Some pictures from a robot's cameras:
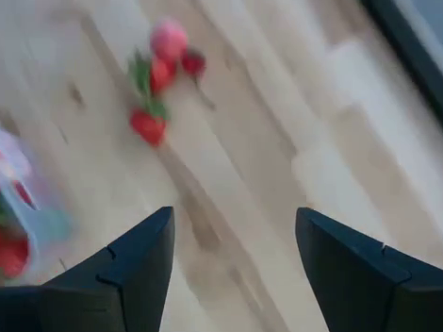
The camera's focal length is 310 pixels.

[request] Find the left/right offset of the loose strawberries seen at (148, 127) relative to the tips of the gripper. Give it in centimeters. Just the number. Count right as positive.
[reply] -6.6
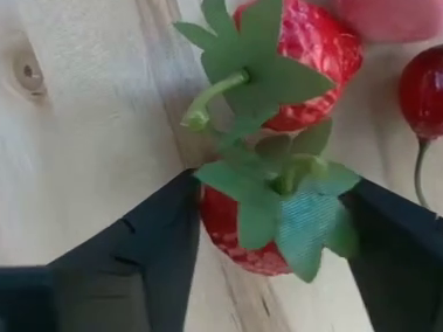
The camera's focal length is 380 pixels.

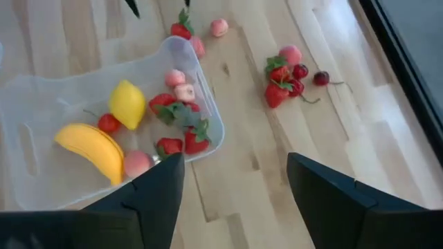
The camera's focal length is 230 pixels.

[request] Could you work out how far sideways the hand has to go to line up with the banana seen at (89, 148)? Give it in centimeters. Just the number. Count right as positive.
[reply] -16.0
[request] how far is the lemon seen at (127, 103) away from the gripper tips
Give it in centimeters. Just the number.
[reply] 20.3
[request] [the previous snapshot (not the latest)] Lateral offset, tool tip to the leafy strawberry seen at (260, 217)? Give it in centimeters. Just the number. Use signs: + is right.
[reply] -0.6
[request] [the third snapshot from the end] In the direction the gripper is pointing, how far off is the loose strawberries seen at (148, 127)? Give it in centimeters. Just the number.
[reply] 15.6
